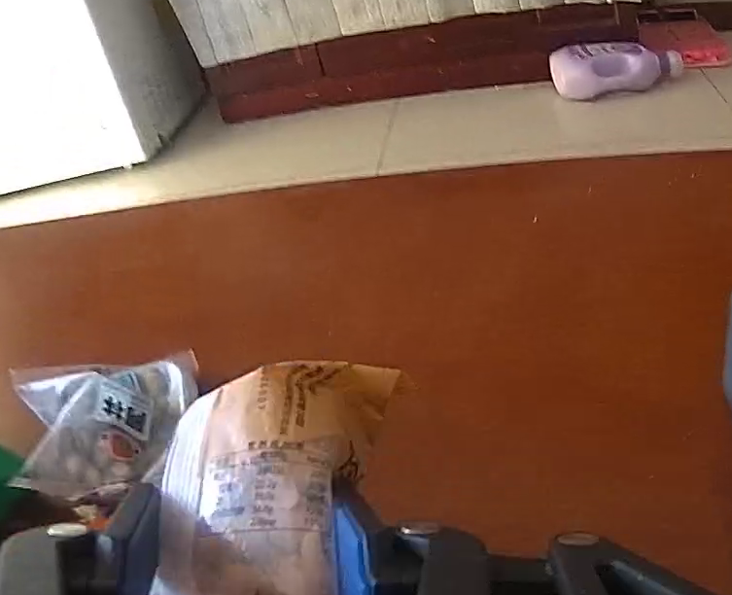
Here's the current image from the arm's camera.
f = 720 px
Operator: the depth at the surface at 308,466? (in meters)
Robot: It's about 0.124 meters away.
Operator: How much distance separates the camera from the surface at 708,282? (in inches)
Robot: Close to 11.8 inches.
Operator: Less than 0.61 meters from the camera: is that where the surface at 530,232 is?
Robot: yes
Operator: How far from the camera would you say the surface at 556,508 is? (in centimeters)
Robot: It's about 22.5 centimeters away.
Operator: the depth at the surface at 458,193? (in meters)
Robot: I'd say 0.406 meters.
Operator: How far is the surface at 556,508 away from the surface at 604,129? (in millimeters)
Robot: That's roughly 1434 millimeters.
